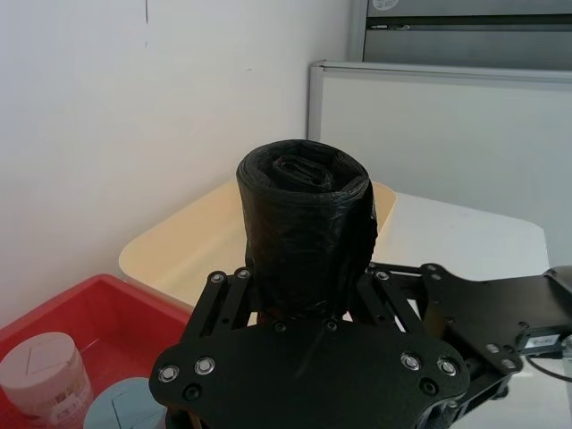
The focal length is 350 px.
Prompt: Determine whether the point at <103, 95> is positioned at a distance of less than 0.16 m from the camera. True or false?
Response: false

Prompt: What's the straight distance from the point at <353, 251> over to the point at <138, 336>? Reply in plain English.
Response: The distance is about 0.313 m.

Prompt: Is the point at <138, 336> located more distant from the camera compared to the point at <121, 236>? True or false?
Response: false

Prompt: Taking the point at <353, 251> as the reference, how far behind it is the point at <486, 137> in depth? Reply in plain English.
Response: 0.545 m farther.

